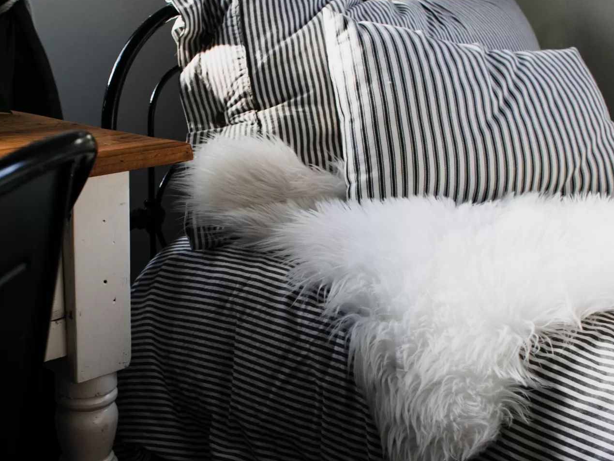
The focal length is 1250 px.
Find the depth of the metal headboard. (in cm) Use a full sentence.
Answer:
The metal headboard has a depth from the camera of 224 cm.
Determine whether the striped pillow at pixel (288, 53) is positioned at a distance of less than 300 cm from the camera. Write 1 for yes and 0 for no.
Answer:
1
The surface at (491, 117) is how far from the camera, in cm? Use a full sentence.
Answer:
In this image, the depth of the surface at (491, 117) is roughly 197 cm.
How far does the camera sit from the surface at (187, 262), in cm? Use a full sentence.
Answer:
The estimated depth of the surface at (187, 262) from the camera is 195 cm.
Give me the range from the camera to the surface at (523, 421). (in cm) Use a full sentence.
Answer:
The camera sees the surface at (523, 421) at a depth of 154 cm.
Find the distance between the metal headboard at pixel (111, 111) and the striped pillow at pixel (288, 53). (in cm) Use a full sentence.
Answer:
The direct distance between the metal headboard at pixel (111, 111) and the striped pillow at pixel (288, 53) works out to 37 cm.
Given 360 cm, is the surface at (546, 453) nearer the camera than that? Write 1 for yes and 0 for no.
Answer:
1
